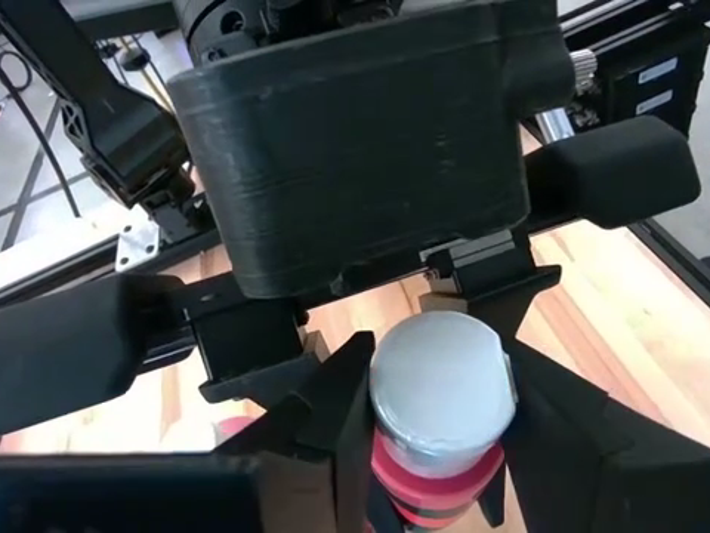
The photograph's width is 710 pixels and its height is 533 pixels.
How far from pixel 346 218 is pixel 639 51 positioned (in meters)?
0.56

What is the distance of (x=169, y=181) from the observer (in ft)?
1.58

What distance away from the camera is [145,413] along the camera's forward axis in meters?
0.41

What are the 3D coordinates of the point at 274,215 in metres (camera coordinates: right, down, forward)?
(-0.011, -0.007, 0.067)

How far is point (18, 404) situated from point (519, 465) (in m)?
0.10

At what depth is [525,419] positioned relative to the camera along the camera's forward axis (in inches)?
3.16

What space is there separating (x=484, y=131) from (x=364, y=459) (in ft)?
0.19

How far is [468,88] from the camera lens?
0.212 feet

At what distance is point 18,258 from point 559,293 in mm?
636

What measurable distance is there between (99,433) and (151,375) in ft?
0.19

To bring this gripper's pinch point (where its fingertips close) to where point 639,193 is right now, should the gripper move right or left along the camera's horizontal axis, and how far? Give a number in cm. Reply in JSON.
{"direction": "right", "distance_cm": 5.5}

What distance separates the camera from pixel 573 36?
48.5cm

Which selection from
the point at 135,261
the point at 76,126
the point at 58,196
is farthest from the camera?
the point at 58,196

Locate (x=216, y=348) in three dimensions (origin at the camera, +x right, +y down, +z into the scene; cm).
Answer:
(-3.4, 2.0, 12.1)

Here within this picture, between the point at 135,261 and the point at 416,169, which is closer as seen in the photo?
the point at 416,169

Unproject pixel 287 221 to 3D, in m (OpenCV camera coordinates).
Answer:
(-0.009, -0.006, 0.067)

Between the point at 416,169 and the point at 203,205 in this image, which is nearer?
the point at 416,169

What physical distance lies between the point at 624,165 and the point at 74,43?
409 millimetres

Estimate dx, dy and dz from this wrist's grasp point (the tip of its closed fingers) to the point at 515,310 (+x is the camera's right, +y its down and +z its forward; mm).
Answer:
(25, -8, 17)

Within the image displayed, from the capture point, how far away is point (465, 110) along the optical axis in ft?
0.21

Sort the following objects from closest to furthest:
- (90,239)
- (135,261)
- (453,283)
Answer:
(453,283), (135,261), (90,239)

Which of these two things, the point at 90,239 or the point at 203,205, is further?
the point at 90,239

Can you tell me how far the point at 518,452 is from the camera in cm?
8.5

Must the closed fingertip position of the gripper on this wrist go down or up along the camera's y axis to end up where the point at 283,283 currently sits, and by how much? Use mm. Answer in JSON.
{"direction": "up", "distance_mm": 18}

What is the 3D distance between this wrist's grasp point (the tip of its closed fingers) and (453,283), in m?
0.03

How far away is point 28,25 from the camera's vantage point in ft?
1.17

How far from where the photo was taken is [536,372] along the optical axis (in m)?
0.08
